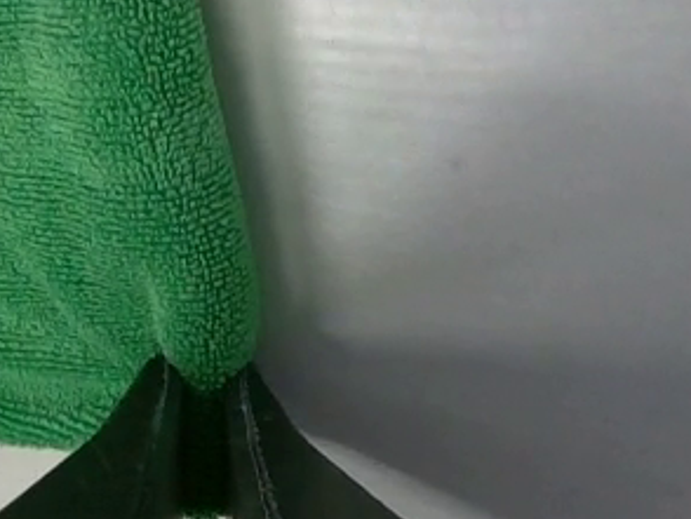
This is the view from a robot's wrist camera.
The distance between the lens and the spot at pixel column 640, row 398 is 5 inches.
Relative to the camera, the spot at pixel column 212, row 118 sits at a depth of 5 inches.
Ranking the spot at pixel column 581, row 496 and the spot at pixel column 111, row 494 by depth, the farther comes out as the spot at pixel column 581, row 496.
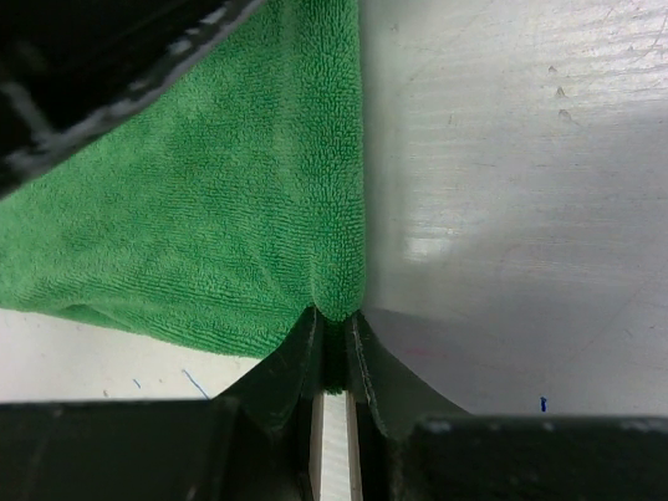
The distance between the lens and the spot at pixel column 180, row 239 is 7 inches.
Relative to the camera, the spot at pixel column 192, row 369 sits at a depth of 8 inches.
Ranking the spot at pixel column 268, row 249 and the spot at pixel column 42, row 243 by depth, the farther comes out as the spot at pixel column 42, row 243.
